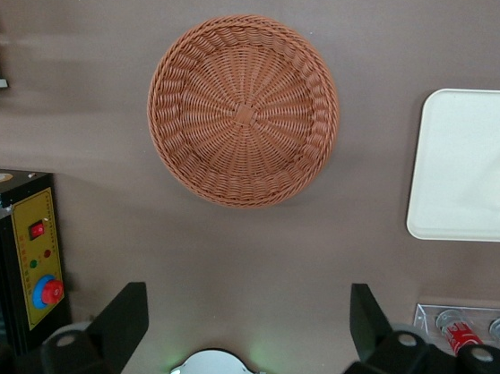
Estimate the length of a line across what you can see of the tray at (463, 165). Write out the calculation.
Physical size: about 26.9 cm
Edge pixels: (483, 240), (489, 90)
Apparent size = sqrt((489 - 483)^2 + (240 - 90)^2) = 150 px
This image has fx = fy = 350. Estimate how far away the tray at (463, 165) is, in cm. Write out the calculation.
Depth = focal length * physical size / apparent size = 350 * 26.9 / 150 = 62.8 cm
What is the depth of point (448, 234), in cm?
63.2
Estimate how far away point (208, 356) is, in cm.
69.6
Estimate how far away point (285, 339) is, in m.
0.710
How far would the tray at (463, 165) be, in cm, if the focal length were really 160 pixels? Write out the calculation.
Depth = focal length * physical size / apparent size = 160 * 26.9 / 150 = 28.7 cm
